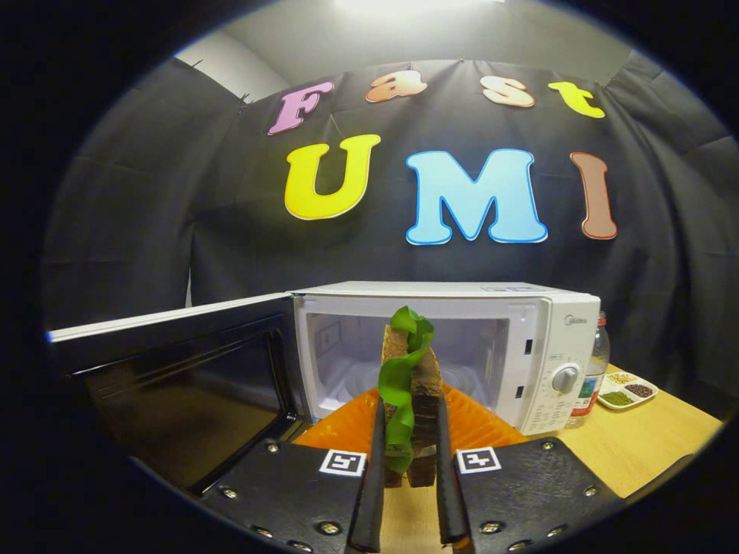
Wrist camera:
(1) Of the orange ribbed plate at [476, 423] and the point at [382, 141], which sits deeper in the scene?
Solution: The point at [382, 141].
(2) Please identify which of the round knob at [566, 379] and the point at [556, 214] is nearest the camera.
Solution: The round knob at [566, 379].
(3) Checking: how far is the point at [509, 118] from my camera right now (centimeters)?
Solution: 52.4 cm.
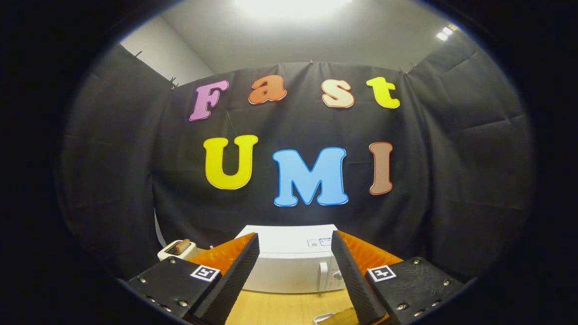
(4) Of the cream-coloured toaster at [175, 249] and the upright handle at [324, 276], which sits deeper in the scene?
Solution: The cream-coloured toaster.
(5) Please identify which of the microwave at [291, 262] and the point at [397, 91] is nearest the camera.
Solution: The microwave at [291, 262].
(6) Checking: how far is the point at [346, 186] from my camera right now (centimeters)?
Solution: 70.8 cm.
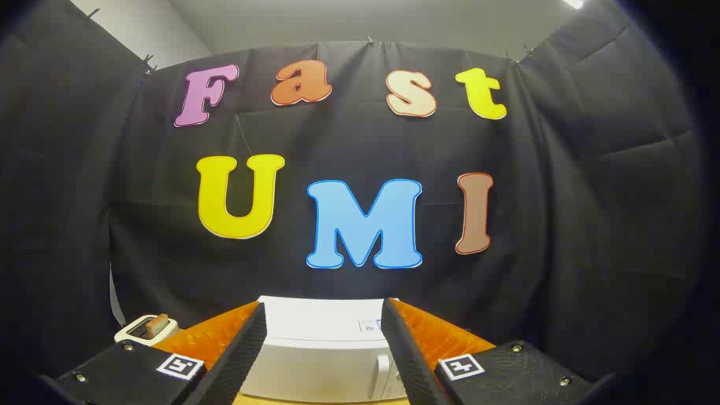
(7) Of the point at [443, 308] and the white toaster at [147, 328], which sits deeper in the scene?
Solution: The point at [443, 308].
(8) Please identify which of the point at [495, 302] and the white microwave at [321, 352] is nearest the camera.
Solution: The white microwave at [321, 352].
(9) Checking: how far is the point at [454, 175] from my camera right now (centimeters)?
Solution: 79.3 cm.
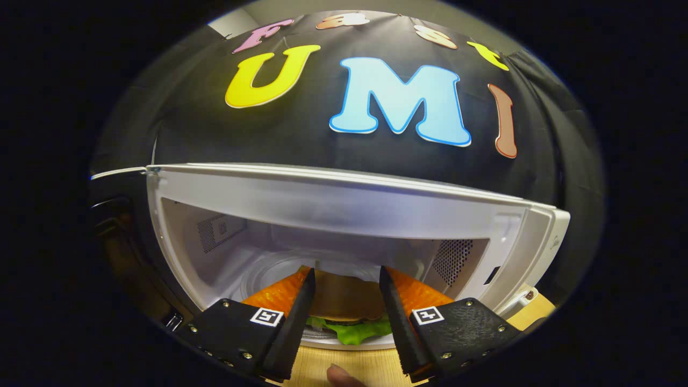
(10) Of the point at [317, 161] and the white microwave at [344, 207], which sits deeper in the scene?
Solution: The point at [317, 161].
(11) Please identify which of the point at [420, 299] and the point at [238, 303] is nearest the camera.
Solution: The point at [238, 303].
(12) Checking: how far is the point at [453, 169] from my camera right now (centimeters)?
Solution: 36.9 cm.
